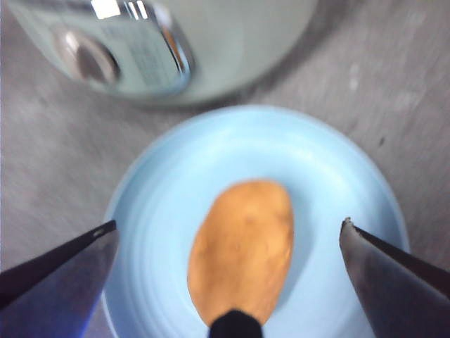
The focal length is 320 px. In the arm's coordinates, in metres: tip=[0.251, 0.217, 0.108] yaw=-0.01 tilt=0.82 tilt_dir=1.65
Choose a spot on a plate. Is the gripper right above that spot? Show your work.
Plate: pixel (330, 162)
Spot straight below the gripper: (236, 248)
Offset right in the image: about 0.067 m
Offset up in the image: about 0.073 m
Image right, in the arm's axes = (cos(yaw), sin(yaw)) = (cos(-0.01), sin(-0.01)) = (1.000, -0.010)
Image up, in the arm's axes = (-sin(yaw), cos(yaw)) = (0.010, 1.000)
Move = offset right * image right + offset up * image up = 0.067 * (1.000, -0.010) + 0.073 * (0.010, 1.000) = (0.068, 0.072) m
Goal = tip + move = (0.251, 0.217) + (0.068, 0.072) = (0.319, 0.289) m
Distance to move = sqrt(0.068^2 + 0.072^2) = 0.099 m
Lined up (within 0.02 m)? 0.099 >= 0.02, so no
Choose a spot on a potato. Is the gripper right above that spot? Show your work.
Potato: pixel (242, 249)
Spot straight below the gripper: (236, 248)
Offset right in the image: about 0.003 m
Offset up in the image: about -0.001 m
Image right, in the arm's axes = (cos(yaw), sin(yaw)) = (cos(-0.01), sin(-0.01)) = (1.000, -0.010)
Image up, in the arm's axes = (-sin(yaw), cos(yaw)) = (0.010, 1.000)
Move = offset right * image right + offset up * image up = 0.003 * (1.000, -0.010) + (-0.001) * (0.010, 1.000) = (0.003, -0.001) m
Goal = tip + move = (0.251, 0.217) + (0.003, -0.001) = (0.254, 0.216) m
Distance to move = sqrt(0.003^2 + (-0.001)^2) = 0.003 m
Lined up (within 0.02 m)? 0.003 < 0.02, so yes
